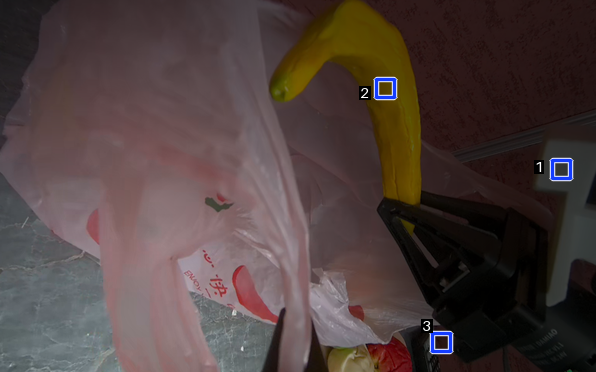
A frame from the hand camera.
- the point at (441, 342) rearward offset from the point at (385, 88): 64cm
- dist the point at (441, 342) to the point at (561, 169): 83cm
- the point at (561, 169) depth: 13cm
